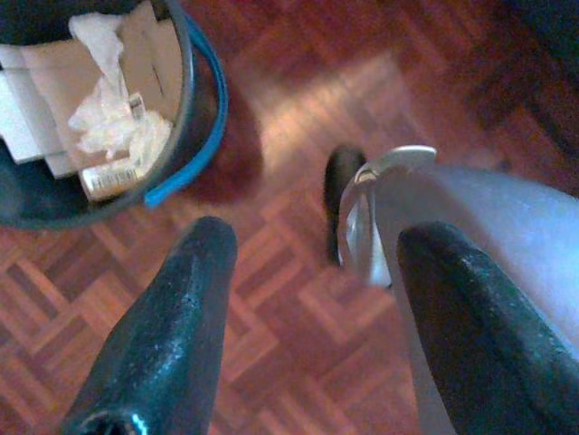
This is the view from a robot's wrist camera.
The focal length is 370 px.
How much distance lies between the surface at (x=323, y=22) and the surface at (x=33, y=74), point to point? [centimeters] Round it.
42 centimeters

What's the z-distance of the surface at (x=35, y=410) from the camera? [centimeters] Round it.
68 centimeters

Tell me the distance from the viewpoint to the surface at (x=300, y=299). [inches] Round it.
25 inches

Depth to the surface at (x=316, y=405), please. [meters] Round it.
0.65 meters

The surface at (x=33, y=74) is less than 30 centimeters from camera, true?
no

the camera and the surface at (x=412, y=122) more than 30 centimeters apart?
yes

